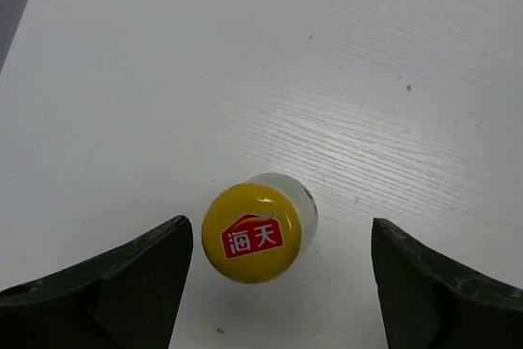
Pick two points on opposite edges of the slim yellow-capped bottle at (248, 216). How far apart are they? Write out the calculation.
True span ≈ 3.1 cm
Edges: (224, 192), (293, 260)
Apparent span = √((293 − 224)² + (260 − 192)²) = 97 px
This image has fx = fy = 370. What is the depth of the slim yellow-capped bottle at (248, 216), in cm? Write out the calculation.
Distance from the camera = focal length × true span / apparent span = 370 × 3.1 / 97 = 11.8 cm
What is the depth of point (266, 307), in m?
0.305
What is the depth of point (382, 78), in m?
0.311
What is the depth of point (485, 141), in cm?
30.8
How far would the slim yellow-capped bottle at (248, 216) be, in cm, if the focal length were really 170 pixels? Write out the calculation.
Distance from the camera = focal length × true span / apparent span = 170 × 3.1 / 97 = 5.4 cm
